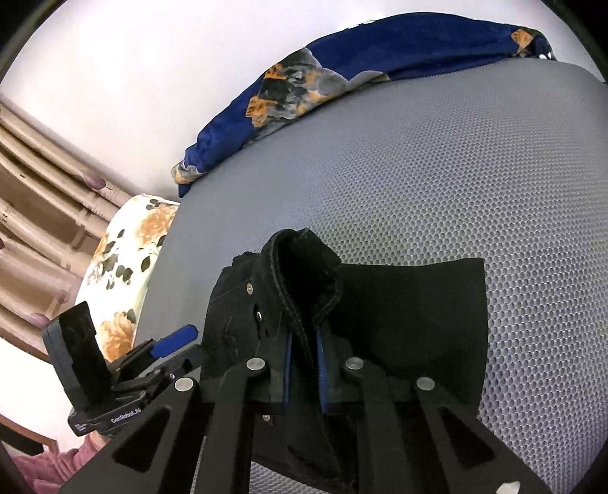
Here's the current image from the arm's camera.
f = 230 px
Taking depth into account, what's the distance between the point at (131, 112) and the point at (281, 391), in cm?
87.5cm
Quick one: depth of the point at (471, 219), in cm?
15.9cm
Tell me the distance from the viewpoint to the point at (131, 112). Use cm.
49.8cm
Is the point at (453, 102) nearer to the camera than the point at (465, 265), or the other way round?
The point at (465, 265)
What is the distance between the camera and the point at (281, 391), in cm?
6.9cm
